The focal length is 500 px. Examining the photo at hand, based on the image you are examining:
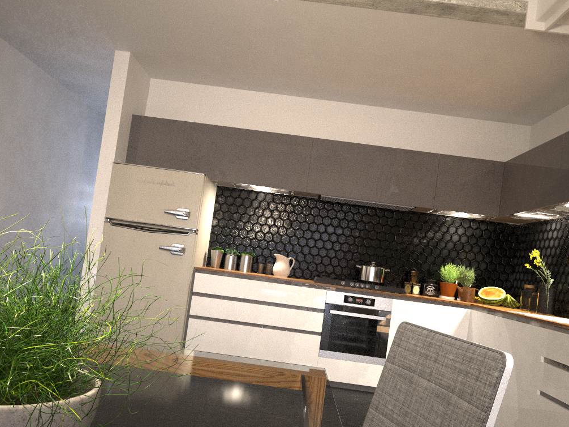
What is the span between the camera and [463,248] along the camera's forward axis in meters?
5.00

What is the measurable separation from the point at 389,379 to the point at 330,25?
9.70 feet

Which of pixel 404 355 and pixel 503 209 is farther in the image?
pixel 503 209

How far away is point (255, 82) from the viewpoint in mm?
4953

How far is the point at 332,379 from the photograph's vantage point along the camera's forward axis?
432cm

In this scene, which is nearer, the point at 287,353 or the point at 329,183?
the point at 287,353

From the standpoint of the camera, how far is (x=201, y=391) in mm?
1109

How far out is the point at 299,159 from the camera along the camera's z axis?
15.7ft

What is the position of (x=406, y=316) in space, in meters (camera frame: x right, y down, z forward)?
(1.07, 0.90, 4.36)

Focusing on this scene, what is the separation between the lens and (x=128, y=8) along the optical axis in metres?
3.78

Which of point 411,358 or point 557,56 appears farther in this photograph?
point 557,56

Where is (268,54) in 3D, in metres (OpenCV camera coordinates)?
(-0.13, -1.32, 4.26)

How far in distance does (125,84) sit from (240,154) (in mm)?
1195

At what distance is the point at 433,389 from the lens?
105cm

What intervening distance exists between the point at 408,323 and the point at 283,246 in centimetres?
380

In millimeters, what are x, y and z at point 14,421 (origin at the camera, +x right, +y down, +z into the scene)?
(-307, 236, 559)

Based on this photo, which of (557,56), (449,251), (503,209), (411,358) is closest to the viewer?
(411,358)

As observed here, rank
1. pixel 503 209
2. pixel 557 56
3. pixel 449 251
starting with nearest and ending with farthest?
pixel 557 56 → pixel 503 209 → pixel 449 251

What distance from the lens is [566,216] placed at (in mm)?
4138

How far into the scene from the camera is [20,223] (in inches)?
210

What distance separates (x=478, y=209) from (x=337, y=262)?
1.42 m

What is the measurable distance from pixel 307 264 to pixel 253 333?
39.0 inches

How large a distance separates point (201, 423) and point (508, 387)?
315 centimetres
